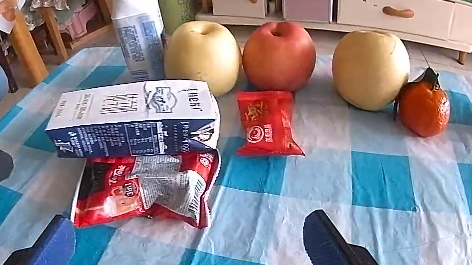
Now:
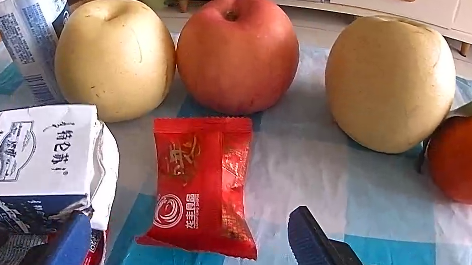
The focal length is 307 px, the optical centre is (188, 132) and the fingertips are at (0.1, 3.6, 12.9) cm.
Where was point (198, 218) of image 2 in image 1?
[272, 136]
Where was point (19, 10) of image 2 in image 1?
[139, 24]
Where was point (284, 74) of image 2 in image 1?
[309, 67]
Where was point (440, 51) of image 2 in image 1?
[395, 44]
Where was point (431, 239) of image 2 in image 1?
[405, 154]
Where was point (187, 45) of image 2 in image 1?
[251, 51]
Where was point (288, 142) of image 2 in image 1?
[313, 107]
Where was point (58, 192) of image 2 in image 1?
[200, 117]
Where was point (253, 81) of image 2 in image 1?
[291, 72]
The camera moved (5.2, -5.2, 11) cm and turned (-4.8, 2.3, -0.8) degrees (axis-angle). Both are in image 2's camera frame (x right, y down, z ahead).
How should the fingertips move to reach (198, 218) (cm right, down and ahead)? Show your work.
Match in image 1: (272, 136)
Lens distortion: small
With the camera's turn undone = (272, 136) rotated by (4.8, -2.3, 0.8) degrees = (259, 111)
Shift in y = 111 - 218 = -107 px
Pixels from centre = 111 - 132 = -21 px
Depth = (focal length × move down - pixels from centre × move ahead) / shift = (307 × (-5.2) - (-21) × 11) / (-107) = (-1596.4 - (-231)) / (-107) = -1365.4 / (-107) = 12.8 cm
Right of the camera = (x - centre x) × depth / focal length = (198 - 188) × 12.8 / 307 = 0.4 cm
Down from the camera = (y - centre y) × depth / focal length = (218 - 132) × 12.8 / 307 = 3.6 cm
Offset = (right, down, depth) - fingertips = (0.4, 3.6, 12.8) - (0.1, 3.6, 12.9) = (0.3, 0.0, -0.1) cm
Between the fingers? yes
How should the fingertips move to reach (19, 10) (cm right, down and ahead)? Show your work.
Match in image 1: (139, 24)
Lens distortion: too large to triangulate
Depth ≈ 16.7 cm
Right of the camera ≈ -11.1 cm
Down from the camera ≈ -8.0 cm
Offset = (right, down, depth) - fingertips = (-11.1, -8.0, 16.7) - (0.1, 3.6, 12.9) = (-11.2, -11.6, 3.8) cm
Between the fingers? no
